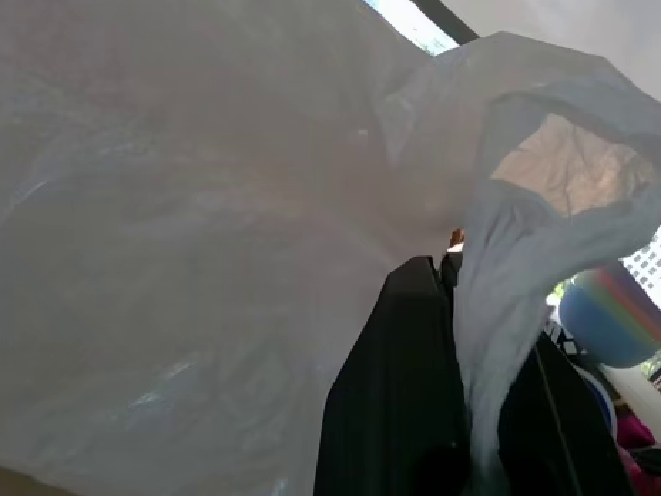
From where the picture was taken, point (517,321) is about 0.07 meters away.
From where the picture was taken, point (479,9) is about 0.79 meters away.
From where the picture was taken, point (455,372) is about 0.06 meters away.
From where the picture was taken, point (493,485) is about 0.06 meters away.
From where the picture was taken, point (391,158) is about 0.13 meters away.
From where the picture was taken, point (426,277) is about 0.08 meters away.
